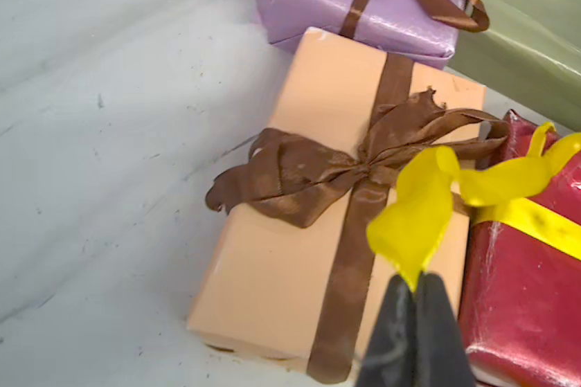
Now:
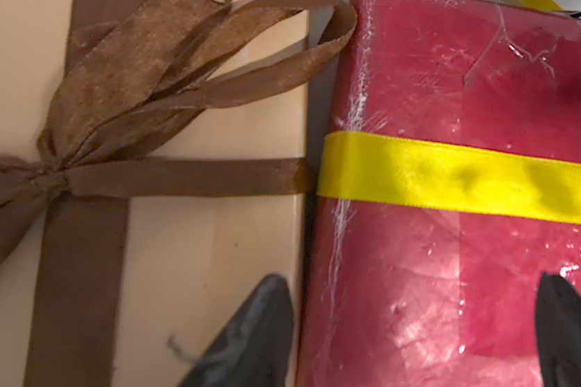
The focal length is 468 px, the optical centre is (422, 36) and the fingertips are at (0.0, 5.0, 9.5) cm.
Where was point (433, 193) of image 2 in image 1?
[543, 233]
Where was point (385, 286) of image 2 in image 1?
[515, 275]
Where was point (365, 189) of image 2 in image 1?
[508, 219]
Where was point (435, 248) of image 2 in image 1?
[542, 265]
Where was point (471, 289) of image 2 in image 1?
[560, 297]
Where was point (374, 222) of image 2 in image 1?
[511, 238]
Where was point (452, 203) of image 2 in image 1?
[553, 243]
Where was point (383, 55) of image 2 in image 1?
[520, 154]
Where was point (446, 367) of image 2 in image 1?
[546, 335]
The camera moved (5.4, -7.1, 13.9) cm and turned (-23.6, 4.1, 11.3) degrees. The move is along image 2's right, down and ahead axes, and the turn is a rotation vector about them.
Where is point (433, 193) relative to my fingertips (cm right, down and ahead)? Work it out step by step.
In image 1: (543, 233)
Lens distortion: small
With the camera's turn undone = (543, 233) rotated by (23.6, -4.1, -11.3) degrees = (515, 8)
Disparity in y = 8 - 193 = -185 px
Pixels from centre = 8 - 36 = -28 px
Depth = (focal length * move down - pixels from centre * move ahead) / disparity = (468 * (-7.1) - (-28) * 13.9) / (-185) = (-3322.8 - (-389.2)) / (-185) = -2933.6 / (-185) = 15.9 cm
Right of the camera: about 0.4 cm
Down from the camera: about 4.9 cm
Offset = (right, down, depth) - fingertips = (0.4, 4.9, 15.9) - (0.0, 5.0, 9.5) = (0.4, -0.1, 6.4) cm
Between the fingers? no
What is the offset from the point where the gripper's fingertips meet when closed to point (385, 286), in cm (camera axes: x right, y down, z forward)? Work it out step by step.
In image 1: (515, 275)
Lens distortion: small
With the camera's turn undone = (515, 275) rotated by (23.6, -4.1, -11.3) degrees = (495, 47)
Disparity in y = 47 - 286 = -239 px
Pixels from centre = 47 - 36 = 11 px
Depth = (focal length * move down - pixels from centre * move ahead) / disparity = (468 * (-7.1) - 11 * 13.9) / (-239) = (-3322.8 - 152.9) / (-239) = -3475.7 / (-239) = 14.5 cm
Right of the camera: about -1.2 cm
Down from the camera: about 7.3 cm
Offset = (right, down, depth) - fingertips = (-1.2, 7.3, 14.5) - (0.0, 5.0, 9.5) = (-1.2, 2.3, 5.0) cm
Between the fingers? no
